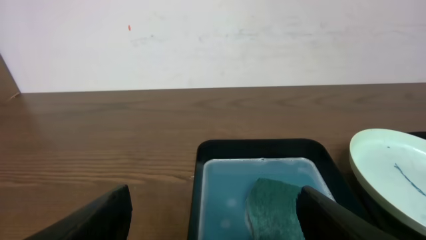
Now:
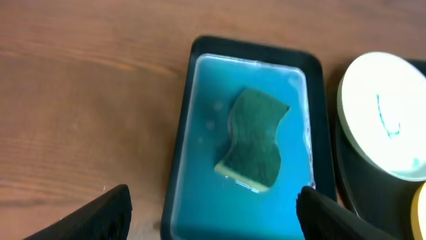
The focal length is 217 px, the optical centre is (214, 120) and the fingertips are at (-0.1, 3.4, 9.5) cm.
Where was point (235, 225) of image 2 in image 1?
out of view
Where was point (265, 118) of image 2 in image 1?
[284, 204]
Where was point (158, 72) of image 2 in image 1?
[167, 181]
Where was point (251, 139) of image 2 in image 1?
[275, 228]
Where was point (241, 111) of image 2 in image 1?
[257, 202]
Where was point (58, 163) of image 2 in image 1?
out of view
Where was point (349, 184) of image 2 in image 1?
out of view
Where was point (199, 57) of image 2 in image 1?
[205, 163]
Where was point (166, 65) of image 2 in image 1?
[174, 174]
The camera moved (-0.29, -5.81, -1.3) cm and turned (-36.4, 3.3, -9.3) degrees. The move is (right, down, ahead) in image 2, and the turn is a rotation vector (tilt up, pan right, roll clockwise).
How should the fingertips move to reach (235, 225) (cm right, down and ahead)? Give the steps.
In image 1: out of view, so can't triangulate
Depth ≈ 25.0 cm
Right of the camera = (x - centre x) × depth / focal length = (235 - 214) × 25.0 / 217 = 2.4 cm
Down from the camera = (y - centre y) × depth / focal length = (225 - 120) × 25.0 / 217 = 12.1 cm
From the fingertips = (right, down, depth) - fingertips = (2.4, 12.1, 25.0) - (-0.1, 3.4, 9.5) = (2.5, 8.7, 15.5) cm
Between the fingers? no
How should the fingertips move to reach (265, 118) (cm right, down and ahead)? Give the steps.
In image 1: (284, 204)
Lens distortion: small
Corrected for the turn = (284, 204) rotated by (36.4, -3.3, 9.3) degrees = (265, 70)
Parallax in y = 70 - 118 = -48 px
Pixels from centre = 70 - 120 = -50 px
Depth = (focal length × move down - pixels from centre × move ahead) / parallax = (217 × (-5.81) - (-50) × (-1.3)) / (-48) = (-1260.77 - 65) / (-48) = -1325.77 / (-48) = 27.6 cm
Right of the camera = (x - centre x) × depth / focal length = (265 - 214) × 27.6 / 217 = 6.5 cm
Down from the camera = (y - centre y) × depth / focal length = (118 - 120) × 27.6 / 217 = -0.3 cm
From the fingertips = (right, down, depth) - fingertips = (6.5, -0.3, 27.6) - (-0.1, 3.4, 9.5) = (6.6, -3.7, 18.1) cm
Between the fingers? no
